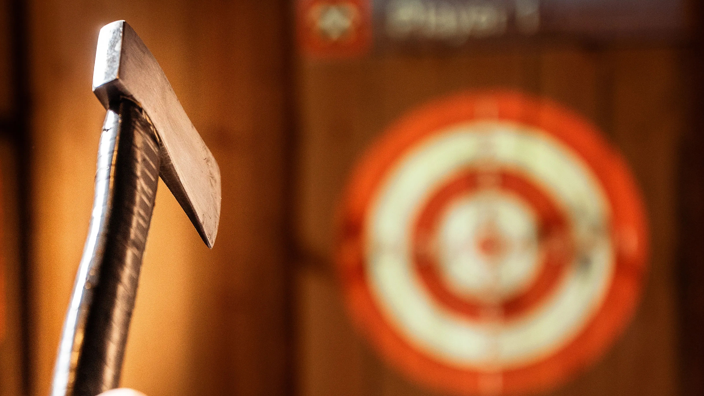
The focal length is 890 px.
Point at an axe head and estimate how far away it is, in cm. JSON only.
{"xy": [166, 118], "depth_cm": 59.5}
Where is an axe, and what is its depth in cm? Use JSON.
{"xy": [126, 208], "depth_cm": 56.2}
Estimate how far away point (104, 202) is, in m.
0.562
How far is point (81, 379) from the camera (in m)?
0.555
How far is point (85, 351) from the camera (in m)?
0.554
